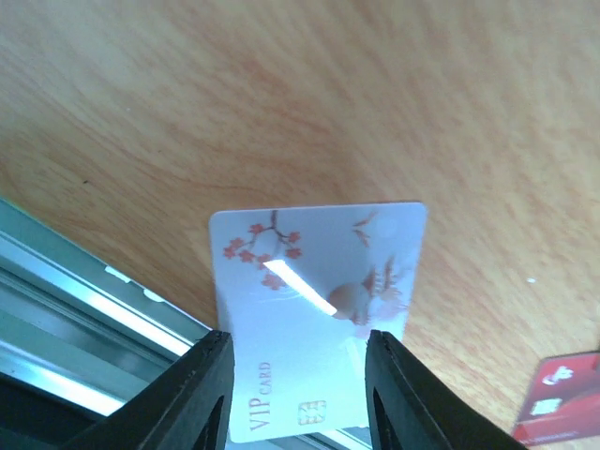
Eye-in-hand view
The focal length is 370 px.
Switching this landscape shot to portrait by rotating it 90 degrees to the left, is the white card at (314, 272) above or below the metal rail at (75, 300)?
A) below
B) above
Answer: B) above
In a mirrored copy of the camera image, which side of the metal rail at (75, 300) would the white card at (314, 272) appear on: left or right?
A) right
B) left
Answer: B) left
